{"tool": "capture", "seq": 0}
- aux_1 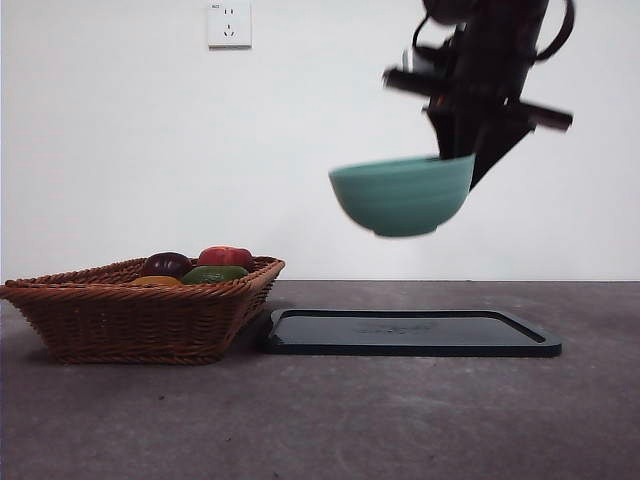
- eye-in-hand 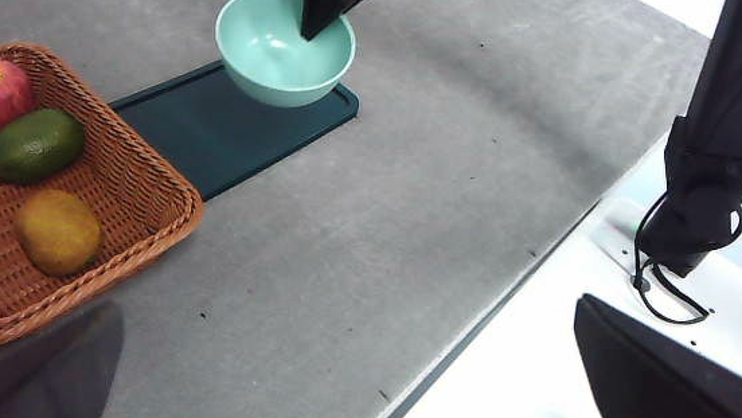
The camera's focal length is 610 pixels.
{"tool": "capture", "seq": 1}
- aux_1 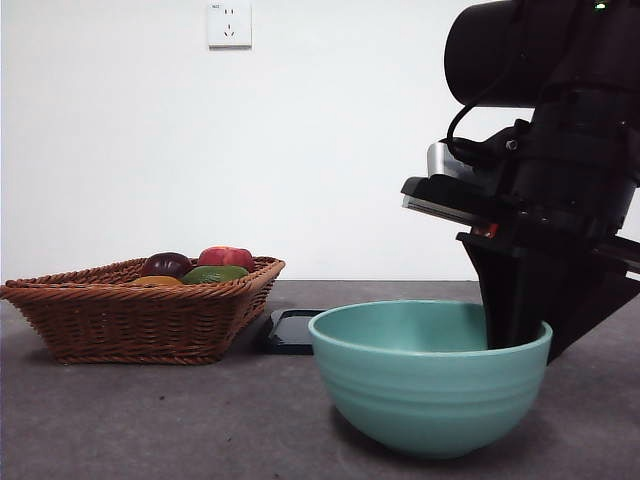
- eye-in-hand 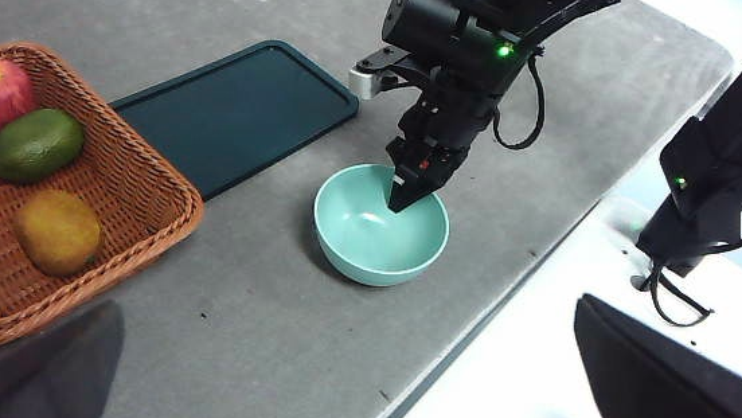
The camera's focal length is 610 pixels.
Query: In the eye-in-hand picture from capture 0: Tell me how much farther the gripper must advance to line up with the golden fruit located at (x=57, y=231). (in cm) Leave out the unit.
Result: 31.6
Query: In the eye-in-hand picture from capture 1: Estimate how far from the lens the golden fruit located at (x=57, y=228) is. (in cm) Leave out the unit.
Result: 46.9
